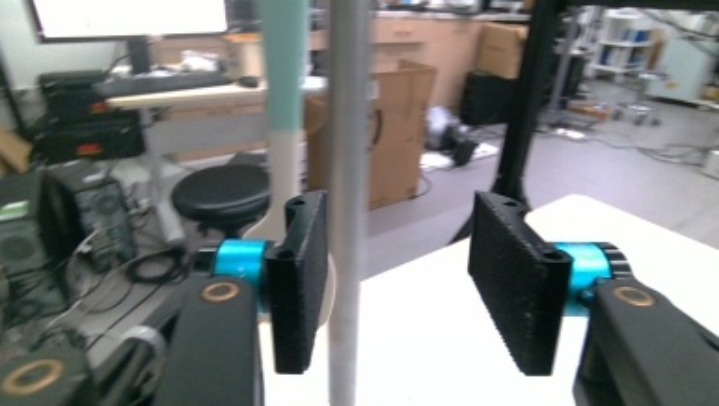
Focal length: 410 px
what's the real distance the spot at pixel <271, 399> to the spot at pixel <664, 226>
=> 7.6 feet
Need the farther of the spot at pixel <40, 185> and the spot at pixel <673, 153> from the camera.
=> The spot at pixel <673, 153>
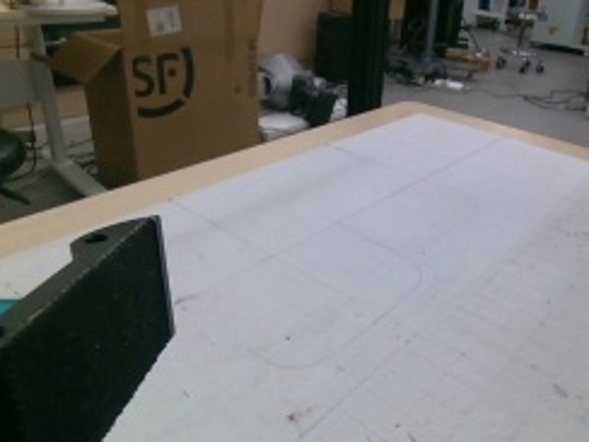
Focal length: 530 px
what's the real distance the spot at pixel <445, 233> to the spot at pixel <109, 13>
=> 4.5 feet
Need the farther of the spot at pixel <167, 44> and the spot at pixel <404, 126> from the camera.
=> The spot at pixel <167, 44>
